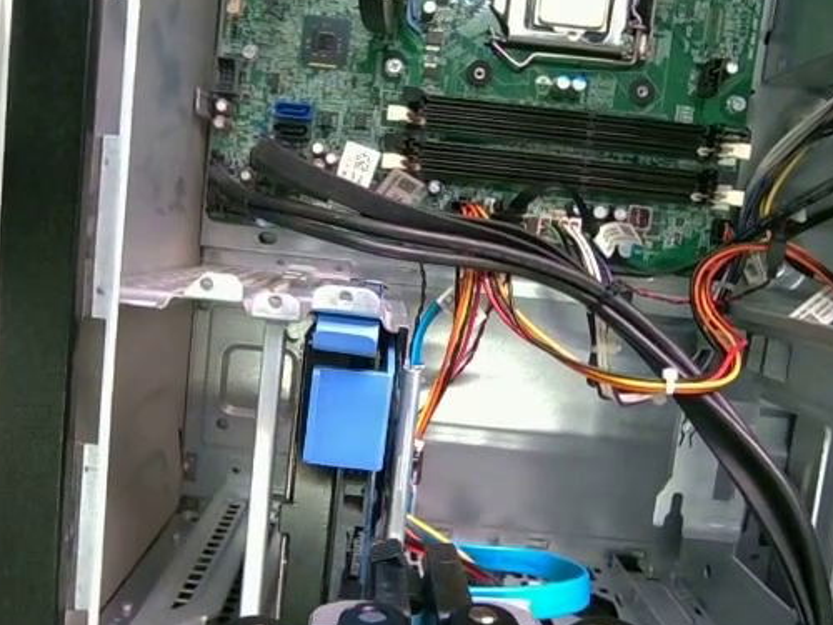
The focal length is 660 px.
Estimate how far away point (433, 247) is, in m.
0.241
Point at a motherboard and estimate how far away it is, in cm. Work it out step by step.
Pixel: (537, 52)
Endpoints: (220, 22), (751, 82)
Apparent size = √((751 − 220)² + (82 − 22)²) = 534 px
Actual size ≈ 24.5 cm
Depth = focal length × actual size ÷ apparent size = 660 × 24.5 ÷ 534 = 30.3 cm
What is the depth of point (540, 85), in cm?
30.1
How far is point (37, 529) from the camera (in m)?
0.160
